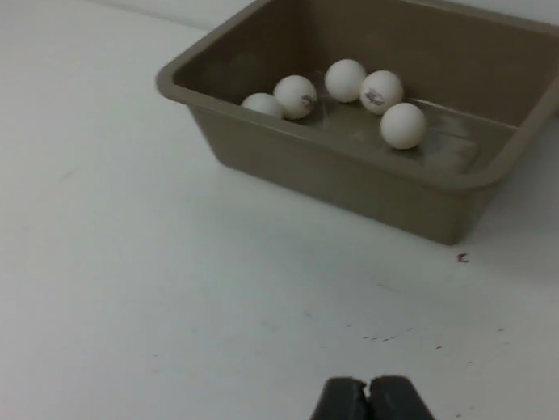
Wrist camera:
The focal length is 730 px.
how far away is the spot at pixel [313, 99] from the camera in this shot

71.2 cm

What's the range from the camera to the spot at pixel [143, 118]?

74.0 cm

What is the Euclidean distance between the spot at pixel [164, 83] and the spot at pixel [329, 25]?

20.4 cm

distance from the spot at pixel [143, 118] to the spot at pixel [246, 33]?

13.7 cm

